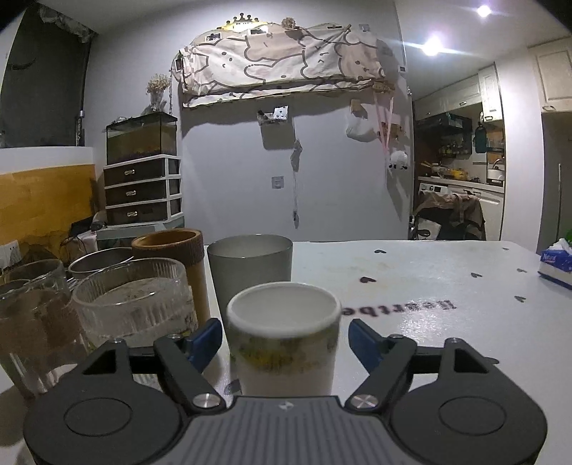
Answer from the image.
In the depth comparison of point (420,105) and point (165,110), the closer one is point (165,110).
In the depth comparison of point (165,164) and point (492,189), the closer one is point (165,164).
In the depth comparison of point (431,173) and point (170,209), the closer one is point (170,209).
